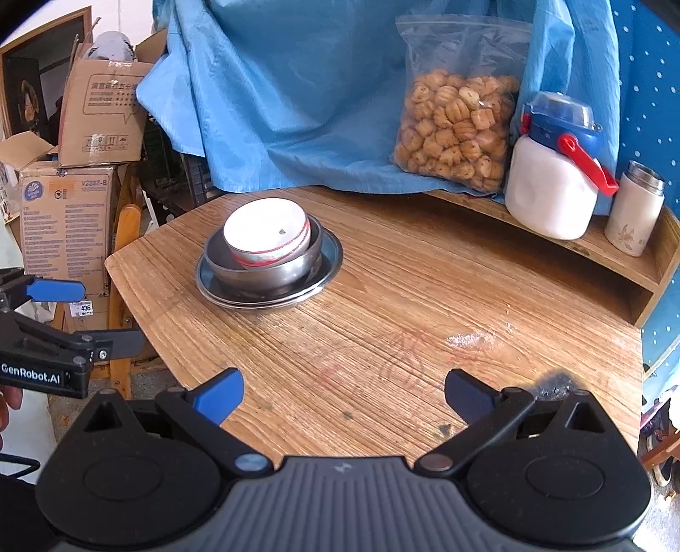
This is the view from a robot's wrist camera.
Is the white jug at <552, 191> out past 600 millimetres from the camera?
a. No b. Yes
a. No
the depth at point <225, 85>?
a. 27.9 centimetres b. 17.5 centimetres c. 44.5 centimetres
c. 44.5 centimetres
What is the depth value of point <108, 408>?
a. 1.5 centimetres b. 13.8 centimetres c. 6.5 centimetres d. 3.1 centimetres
c. 6.5 centimetres
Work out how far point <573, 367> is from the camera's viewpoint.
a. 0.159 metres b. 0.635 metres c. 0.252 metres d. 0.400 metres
c. 0.252 metres
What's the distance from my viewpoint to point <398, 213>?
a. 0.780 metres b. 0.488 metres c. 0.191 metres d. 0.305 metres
b. 0.488 metres
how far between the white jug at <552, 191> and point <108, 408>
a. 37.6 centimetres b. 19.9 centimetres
a. 37.6 centimetres
